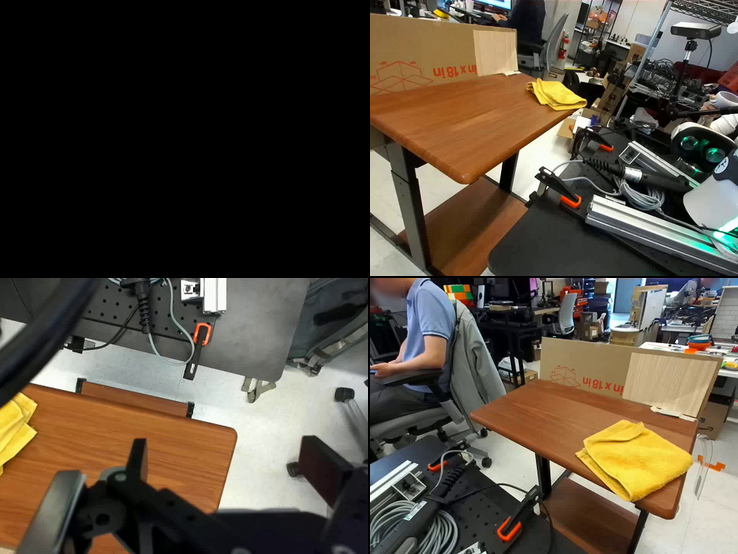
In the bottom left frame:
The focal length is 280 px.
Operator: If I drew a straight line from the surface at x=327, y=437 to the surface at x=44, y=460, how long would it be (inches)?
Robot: 46.7 in
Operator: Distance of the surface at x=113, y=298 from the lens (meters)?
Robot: 0.503 m
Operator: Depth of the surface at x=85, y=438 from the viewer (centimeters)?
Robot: 53.7 cm
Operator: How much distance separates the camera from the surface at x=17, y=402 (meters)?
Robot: 0.506 m
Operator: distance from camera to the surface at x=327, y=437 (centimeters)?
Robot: 129.2 cm
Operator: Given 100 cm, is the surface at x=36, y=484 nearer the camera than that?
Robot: yes
